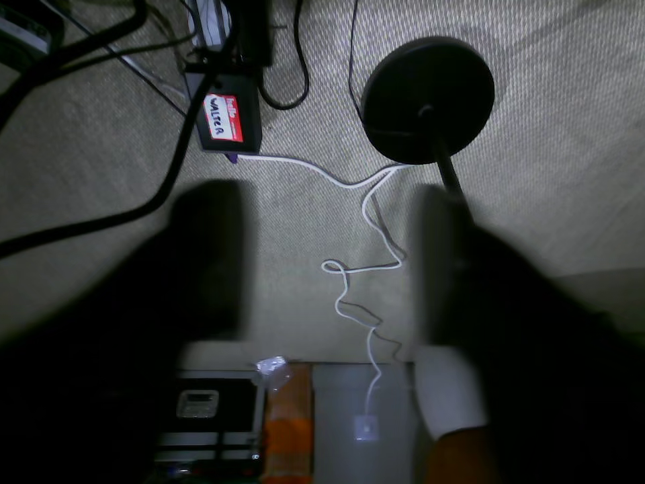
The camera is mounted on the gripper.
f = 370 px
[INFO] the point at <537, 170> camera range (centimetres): 77
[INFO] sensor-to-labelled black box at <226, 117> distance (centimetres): 58
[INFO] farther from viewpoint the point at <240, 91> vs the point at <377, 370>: point at <377, 370>
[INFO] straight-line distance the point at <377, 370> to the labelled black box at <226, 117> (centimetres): 136
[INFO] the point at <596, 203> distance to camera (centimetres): 85
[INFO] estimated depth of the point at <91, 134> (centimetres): 70
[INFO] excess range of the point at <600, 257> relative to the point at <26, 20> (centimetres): 47
